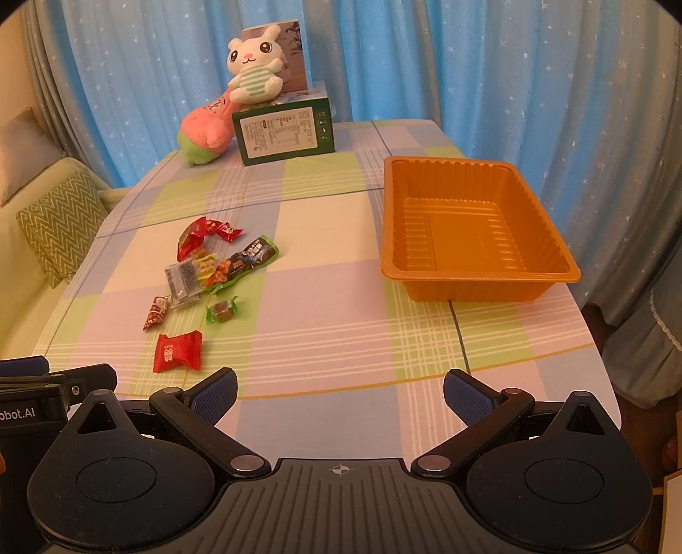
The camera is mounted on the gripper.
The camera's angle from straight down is 45 deg.
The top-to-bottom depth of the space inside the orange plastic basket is 2.6 in.
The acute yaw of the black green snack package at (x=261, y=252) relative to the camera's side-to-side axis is 43 deg.
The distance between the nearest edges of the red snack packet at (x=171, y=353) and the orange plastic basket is 8.0 in.
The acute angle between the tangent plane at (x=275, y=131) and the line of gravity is 3 deg.
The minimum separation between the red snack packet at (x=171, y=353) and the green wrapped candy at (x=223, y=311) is 0.8 in.
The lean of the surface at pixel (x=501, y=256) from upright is 88 deg.
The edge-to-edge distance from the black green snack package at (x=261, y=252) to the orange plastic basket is 5.6 in.
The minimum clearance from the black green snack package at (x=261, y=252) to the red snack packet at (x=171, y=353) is 2.5 in.
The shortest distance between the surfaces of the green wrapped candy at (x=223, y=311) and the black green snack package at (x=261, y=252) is 0.9 in.
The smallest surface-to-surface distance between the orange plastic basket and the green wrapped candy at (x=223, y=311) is 6.6 in.
